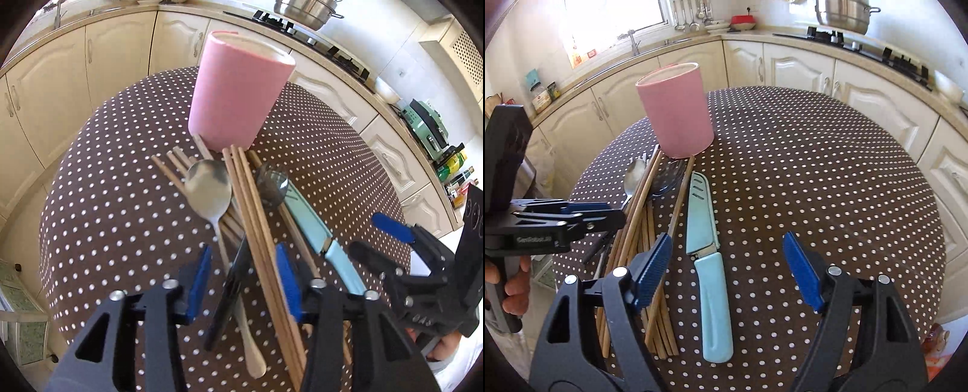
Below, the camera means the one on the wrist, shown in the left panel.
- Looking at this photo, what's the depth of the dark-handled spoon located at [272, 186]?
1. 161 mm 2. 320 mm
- 1
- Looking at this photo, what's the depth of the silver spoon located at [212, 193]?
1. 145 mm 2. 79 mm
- 1
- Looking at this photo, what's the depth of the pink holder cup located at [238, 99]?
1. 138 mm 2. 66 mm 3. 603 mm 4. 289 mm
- 1
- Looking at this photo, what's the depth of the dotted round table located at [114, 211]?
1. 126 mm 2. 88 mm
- 1
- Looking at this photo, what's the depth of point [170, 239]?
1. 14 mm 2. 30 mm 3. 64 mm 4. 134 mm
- 4
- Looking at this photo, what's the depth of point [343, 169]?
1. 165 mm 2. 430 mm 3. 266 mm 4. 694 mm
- 3
